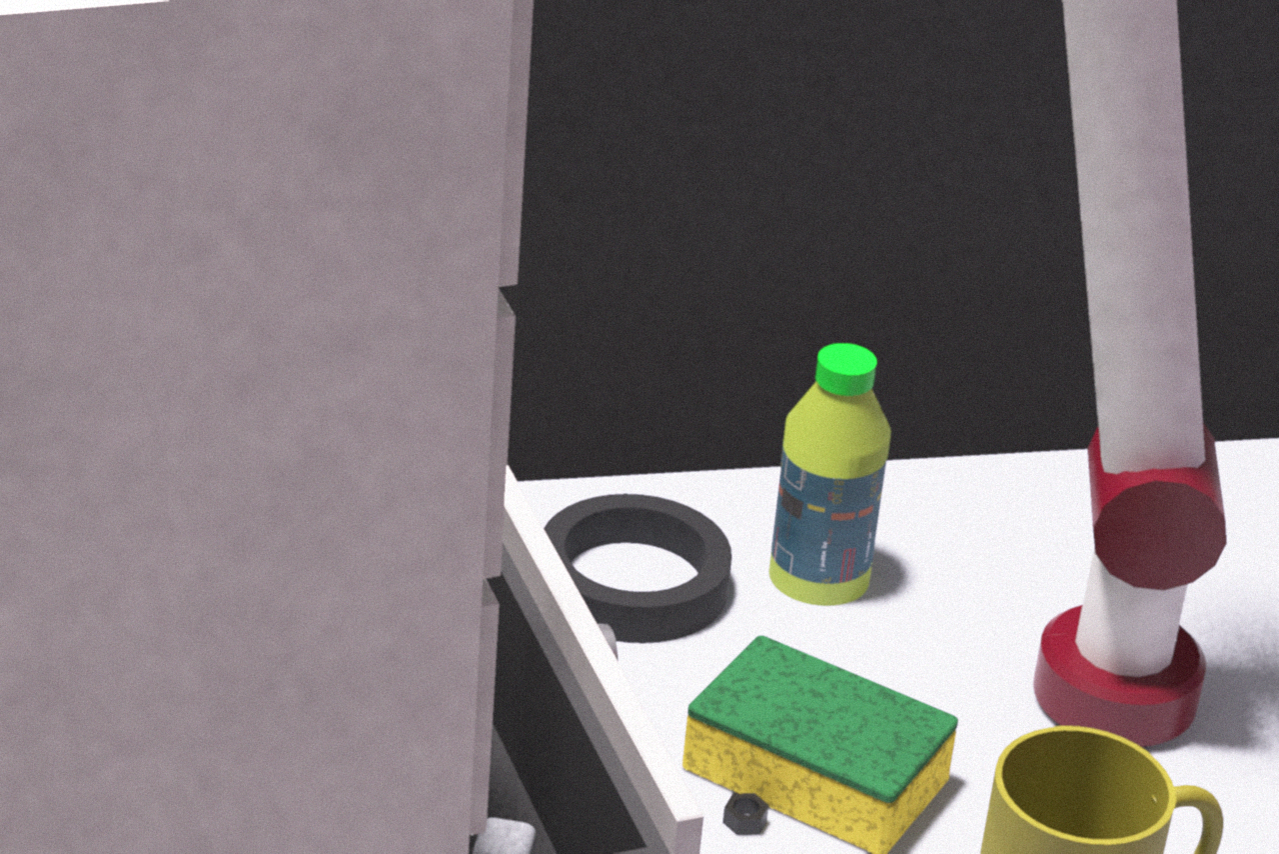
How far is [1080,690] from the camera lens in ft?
4.736

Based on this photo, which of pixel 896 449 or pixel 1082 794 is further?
pixel 896 449

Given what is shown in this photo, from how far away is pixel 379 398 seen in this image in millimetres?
1011

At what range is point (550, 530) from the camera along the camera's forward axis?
153.8 centimetres

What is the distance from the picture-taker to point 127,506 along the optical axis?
39.33 inches

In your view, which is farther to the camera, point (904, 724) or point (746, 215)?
point (746, 215)

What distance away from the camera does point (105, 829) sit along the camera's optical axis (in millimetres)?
1074

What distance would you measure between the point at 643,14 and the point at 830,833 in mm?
527

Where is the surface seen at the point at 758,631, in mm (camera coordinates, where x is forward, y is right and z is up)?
(1516, 63, -108)

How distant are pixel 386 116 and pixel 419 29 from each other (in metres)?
0.032

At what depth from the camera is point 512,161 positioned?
99.2 centimetres

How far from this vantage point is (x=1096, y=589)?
4.717ft

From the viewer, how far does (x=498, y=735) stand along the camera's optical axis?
1411 millimetres

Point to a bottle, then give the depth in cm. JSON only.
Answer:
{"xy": [830, 483], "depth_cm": 149.6}

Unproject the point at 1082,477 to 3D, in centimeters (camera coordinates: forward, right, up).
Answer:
(166.2, 25.6, -2.9)

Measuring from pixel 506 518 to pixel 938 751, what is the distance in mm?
238

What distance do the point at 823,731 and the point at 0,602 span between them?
50.2cm

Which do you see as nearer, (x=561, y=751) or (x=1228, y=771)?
(x=561, y=751)
